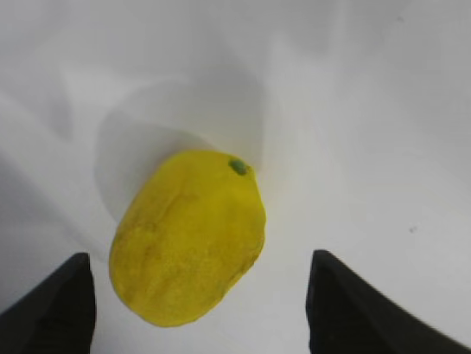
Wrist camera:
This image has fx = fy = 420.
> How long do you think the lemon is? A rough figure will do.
Around 6 centimeters long.
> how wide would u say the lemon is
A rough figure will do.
4 centimeters wide.
